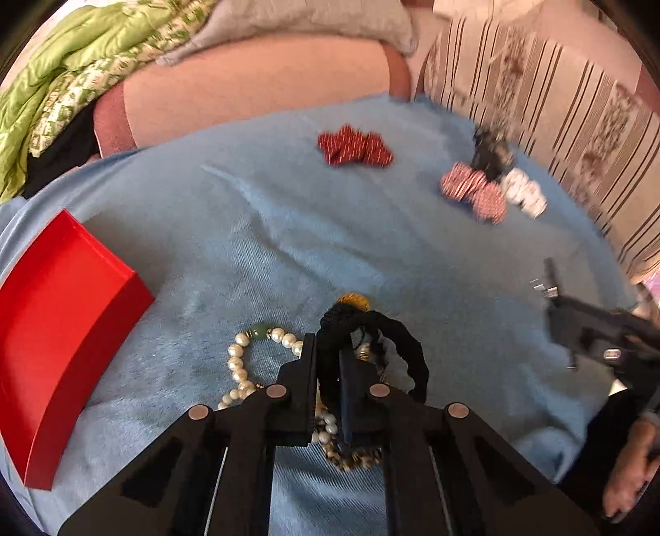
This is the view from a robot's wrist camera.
what is distance of point (521, 381) to the camera
Answer:
14cm
what is distance of point (537, 203) to the camera
Answer:
26cm
what is distance of point (319, 210) to the camera
Answer:
24cm
what is distance of point (323, 434) to the camera
Answer:
11cm
what is distance of point (227, 146) to the camera
Answer:
33cm
what is distance of point (462, 294) to the camera
Answer:
19cm
